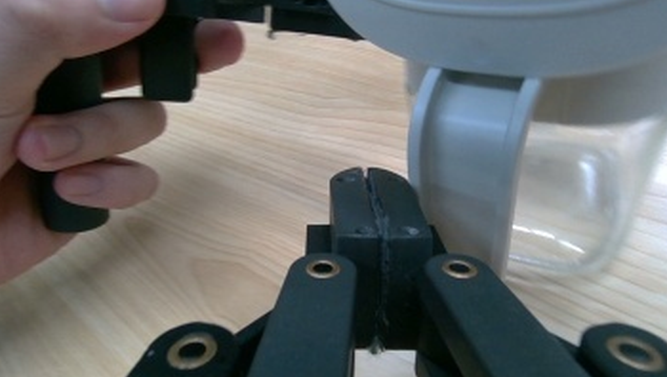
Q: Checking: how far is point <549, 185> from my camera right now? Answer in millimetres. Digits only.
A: 168
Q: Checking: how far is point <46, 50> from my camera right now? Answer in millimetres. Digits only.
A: 104
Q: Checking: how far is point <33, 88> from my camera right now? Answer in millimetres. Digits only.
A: 116
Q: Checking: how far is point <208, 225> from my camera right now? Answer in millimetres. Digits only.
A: 200
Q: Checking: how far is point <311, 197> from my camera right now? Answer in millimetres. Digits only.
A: 197
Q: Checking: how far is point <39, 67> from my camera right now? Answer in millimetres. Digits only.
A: 108
